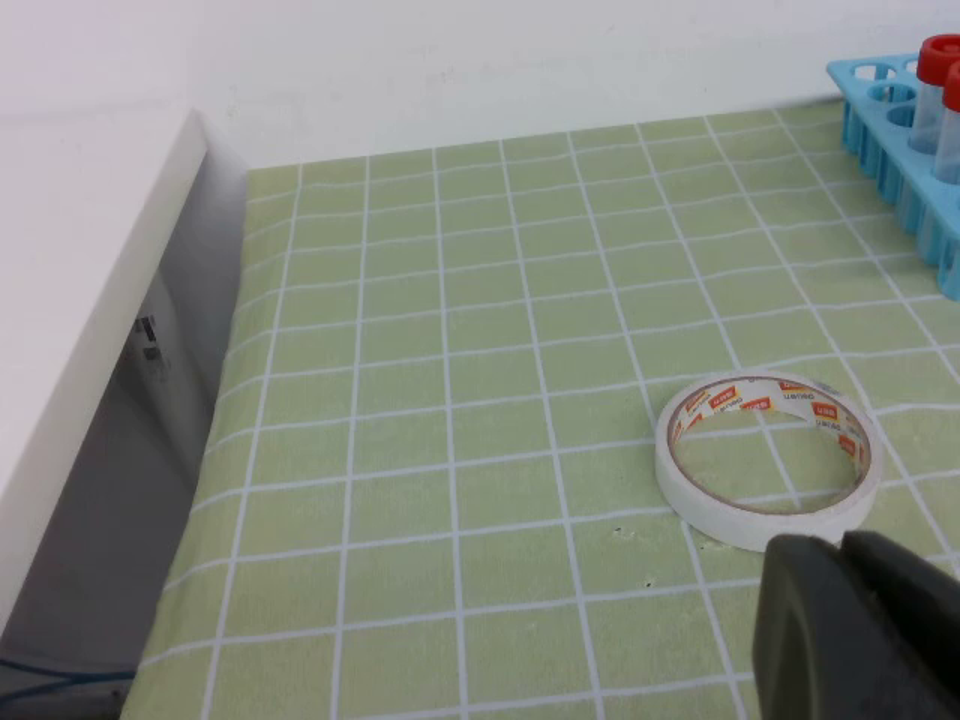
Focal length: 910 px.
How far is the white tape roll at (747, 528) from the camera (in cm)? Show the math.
True size: about 9.4 cm
Edges: (656, 461), (881, 461)
Apparent size = 881 - 656 = 225 px
Distance from the camera = focal length * true size / apparent size = 910 * 9.4 / 225 = 38.0 cm
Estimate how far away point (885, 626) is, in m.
0.089
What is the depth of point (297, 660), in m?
0.361
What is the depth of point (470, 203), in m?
0.634
